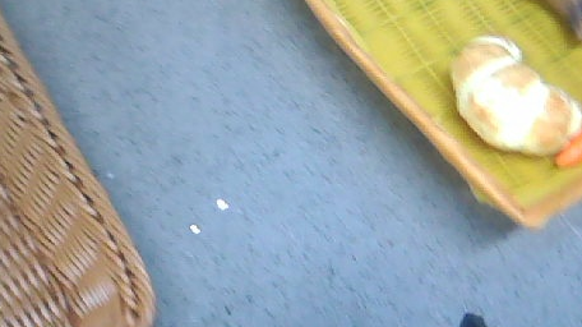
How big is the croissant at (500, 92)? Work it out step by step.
Actual size ≈ 9.2 cm
Edge pixels: (460, 54), (560, 149)
Apparent size = √((560 − 460)² + (149 − 54)²) = 138 px
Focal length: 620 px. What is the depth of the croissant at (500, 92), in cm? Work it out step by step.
Distance = focal length × actual size ÷ apparent size = 620 × 9.2 ÷ 138 = 41.3 cm
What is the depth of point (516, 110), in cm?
39.5
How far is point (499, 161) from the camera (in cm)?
42.7
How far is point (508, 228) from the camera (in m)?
0.425
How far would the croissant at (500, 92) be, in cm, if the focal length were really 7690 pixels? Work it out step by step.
Distance = focal length × actual size ÷ apparent size = 7690 × 9.2 ÷ 138 = 512.7 cm
